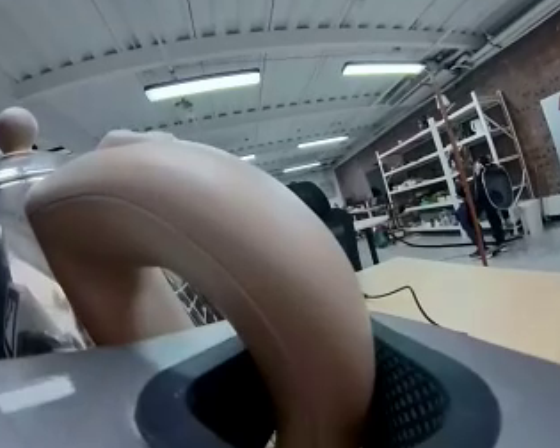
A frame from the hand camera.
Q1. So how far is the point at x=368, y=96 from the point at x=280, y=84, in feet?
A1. Estimated: 4.2 feet.

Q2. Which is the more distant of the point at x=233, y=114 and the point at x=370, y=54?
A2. The point at x=233, y=114 is farther.

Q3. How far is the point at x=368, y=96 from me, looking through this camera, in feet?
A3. 9.9 feet, roughly.

